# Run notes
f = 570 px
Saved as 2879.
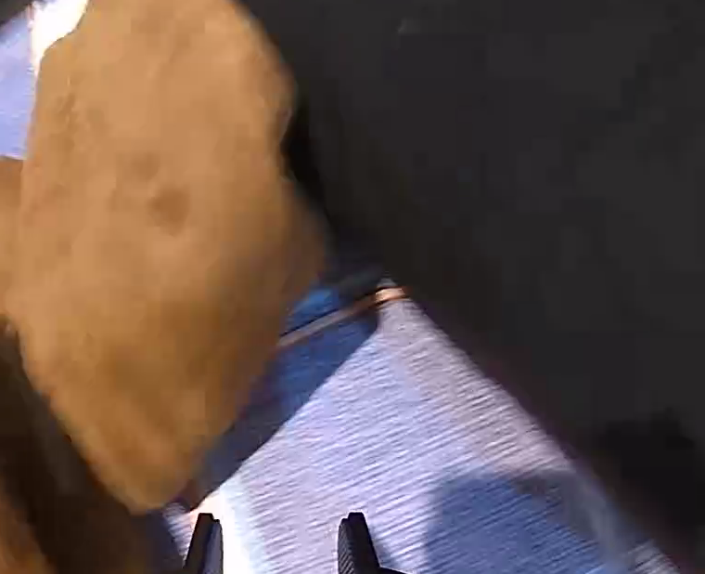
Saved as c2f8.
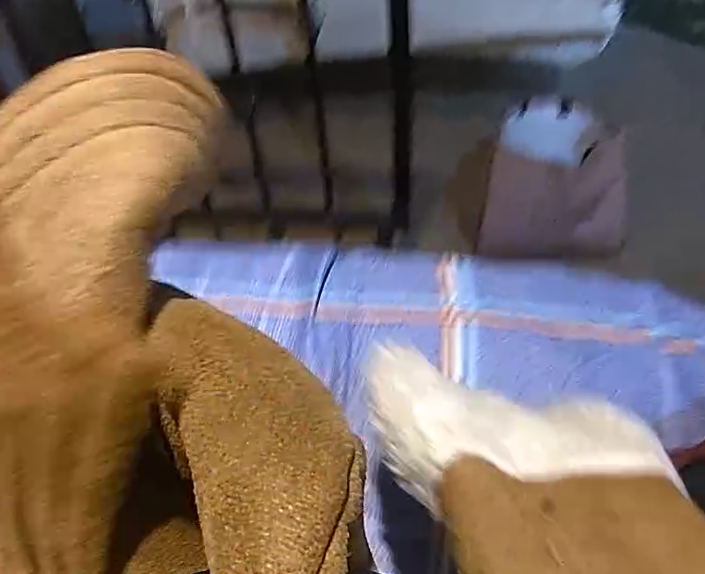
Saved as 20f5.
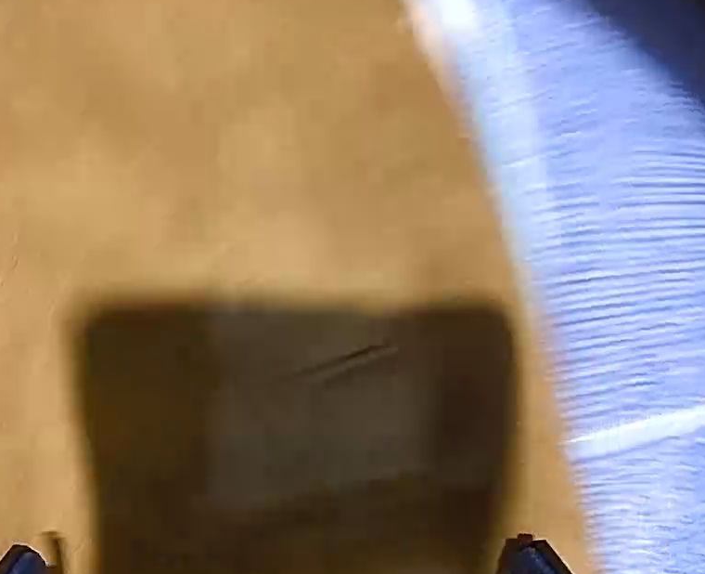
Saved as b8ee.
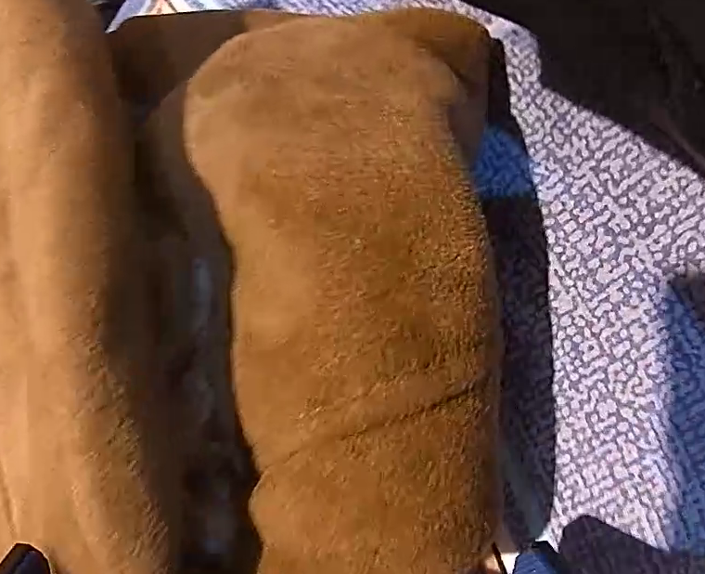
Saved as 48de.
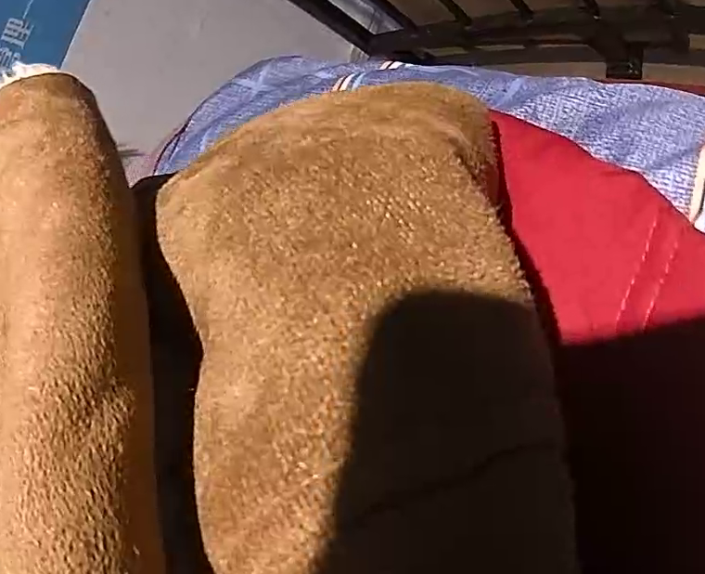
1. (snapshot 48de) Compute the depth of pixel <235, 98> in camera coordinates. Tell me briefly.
I'd say 558mm.
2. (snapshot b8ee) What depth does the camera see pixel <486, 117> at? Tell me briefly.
Roughly 143mm.
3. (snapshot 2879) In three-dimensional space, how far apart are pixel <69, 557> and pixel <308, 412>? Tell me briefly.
About 121mm apart.
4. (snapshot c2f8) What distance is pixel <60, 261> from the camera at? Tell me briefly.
Close to 119mm.
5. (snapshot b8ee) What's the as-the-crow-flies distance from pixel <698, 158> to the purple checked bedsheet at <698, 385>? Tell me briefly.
approx 49mm
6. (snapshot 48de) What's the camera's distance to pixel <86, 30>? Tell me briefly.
I'd estimate 672mm.
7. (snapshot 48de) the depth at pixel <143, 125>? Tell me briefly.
Estimated at 753mm.
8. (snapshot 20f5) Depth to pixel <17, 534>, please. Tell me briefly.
It's 105mm away.
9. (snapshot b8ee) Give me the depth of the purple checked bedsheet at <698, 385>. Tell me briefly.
Around 106mm.
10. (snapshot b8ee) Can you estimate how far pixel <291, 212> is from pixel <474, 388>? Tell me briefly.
Looks like 47mm.
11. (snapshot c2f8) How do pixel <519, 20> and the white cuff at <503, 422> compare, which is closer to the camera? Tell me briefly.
That's the white cuff at <503, 422>.
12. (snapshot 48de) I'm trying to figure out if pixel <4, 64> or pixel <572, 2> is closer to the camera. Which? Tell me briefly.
Closer: pixel <4, 64>
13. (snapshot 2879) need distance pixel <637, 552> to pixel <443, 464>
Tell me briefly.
Straight line: 87mm.
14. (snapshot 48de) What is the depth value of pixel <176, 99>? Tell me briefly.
It's 779mm away.
